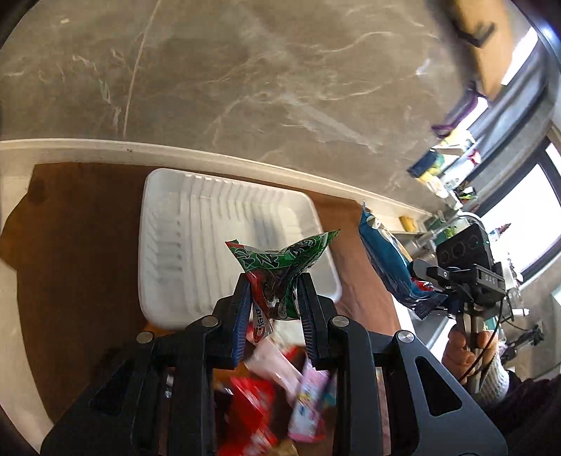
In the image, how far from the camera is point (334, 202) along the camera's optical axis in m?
0.475

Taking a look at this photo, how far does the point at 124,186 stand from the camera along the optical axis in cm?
22.9

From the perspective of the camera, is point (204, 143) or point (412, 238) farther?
point (412, 238)

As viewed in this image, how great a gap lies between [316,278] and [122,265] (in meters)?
0.279

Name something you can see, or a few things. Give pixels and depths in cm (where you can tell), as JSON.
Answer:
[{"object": "brown worktop", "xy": [76, 245]}, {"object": "crumpled green snack packet", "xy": [281, 266], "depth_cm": 12.2}, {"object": "grey marbled wall", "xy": [245, 68], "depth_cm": 19.6}, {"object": "white ribbed tray", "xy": [175, 224], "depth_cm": 26.8}]

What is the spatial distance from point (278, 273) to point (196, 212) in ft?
0.705

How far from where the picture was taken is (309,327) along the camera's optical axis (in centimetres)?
8.0

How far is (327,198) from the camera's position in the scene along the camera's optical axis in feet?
1.503

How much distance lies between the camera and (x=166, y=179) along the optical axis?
26.7cm

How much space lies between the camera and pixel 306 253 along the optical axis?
125mm

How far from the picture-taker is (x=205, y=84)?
0.200 meters

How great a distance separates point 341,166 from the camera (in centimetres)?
41.0

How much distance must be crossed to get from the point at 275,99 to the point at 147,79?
0.160 metres

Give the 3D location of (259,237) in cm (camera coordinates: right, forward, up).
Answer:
(-3.2, 34.0, -1.5)

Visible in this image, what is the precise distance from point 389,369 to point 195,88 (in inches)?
11.40

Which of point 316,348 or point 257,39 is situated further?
point 257,39

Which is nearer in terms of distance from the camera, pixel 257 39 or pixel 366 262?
pixel 257 39

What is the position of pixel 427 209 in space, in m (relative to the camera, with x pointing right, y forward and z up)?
(0.667, 0.829, 0.084)
